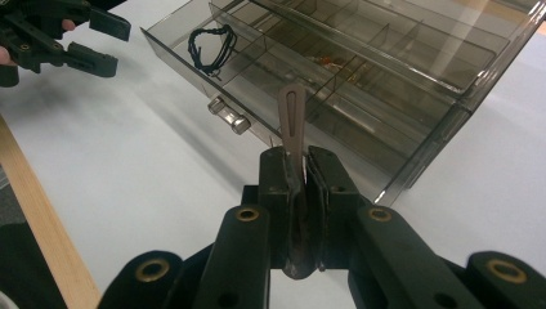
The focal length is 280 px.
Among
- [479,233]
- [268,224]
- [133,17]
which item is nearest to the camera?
[268,224]

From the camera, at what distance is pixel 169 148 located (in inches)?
11.14

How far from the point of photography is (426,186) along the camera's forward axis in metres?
0.237

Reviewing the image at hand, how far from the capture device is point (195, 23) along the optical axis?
0.833 feet

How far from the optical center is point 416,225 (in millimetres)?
222

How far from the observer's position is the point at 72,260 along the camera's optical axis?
0.801 feet

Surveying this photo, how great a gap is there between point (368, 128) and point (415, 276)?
0.185 metres

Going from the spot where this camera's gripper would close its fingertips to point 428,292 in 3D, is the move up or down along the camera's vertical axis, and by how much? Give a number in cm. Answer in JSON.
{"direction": "down", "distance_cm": 1.8}

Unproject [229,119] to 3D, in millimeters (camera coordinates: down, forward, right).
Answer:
(-23, 188, -29)

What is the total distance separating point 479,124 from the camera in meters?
0.263

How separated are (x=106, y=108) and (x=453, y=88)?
33.4cm

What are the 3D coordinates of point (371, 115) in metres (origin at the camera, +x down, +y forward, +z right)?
(-0.030, 0.216, 0.076)

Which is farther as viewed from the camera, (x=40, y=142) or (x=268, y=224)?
(x=40, y=142)

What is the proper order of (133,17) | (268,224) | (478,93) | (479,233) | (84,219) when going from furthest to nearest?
(133,17), (84,219), (479,233), (478,93), (268,224)

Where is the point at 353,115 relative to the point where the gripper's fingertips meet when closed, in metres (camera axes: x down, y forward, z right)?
(-0.038, 0.116, 0.057)

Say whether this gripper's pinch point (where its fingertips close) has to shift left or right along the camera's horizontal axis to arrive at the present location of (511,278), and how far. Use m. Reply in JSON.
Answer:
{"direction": "right", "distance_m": 0.037}

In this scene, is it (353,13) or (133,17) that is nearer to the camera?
(353,13)

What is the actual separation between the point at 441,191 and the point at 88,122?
1.182ft

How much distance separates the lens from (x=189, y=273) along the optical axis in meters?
0.061

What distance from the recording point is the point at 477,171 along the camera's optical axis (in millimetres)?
240

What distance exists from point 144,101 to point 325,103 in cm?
20.6

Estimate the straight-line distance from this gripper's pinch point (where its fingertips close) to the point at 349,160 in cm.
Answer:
15.8

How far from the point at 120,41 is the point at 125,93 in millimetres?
99

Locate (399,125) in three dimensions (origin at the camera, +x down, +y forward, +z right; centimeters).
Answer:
(-2.0, 19.7, 9.0)

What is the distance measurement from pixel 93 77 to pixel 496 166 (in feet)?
1.448

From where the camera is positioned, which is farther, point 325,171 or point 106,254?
point 106,254

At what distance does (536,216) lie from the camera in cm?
21.7
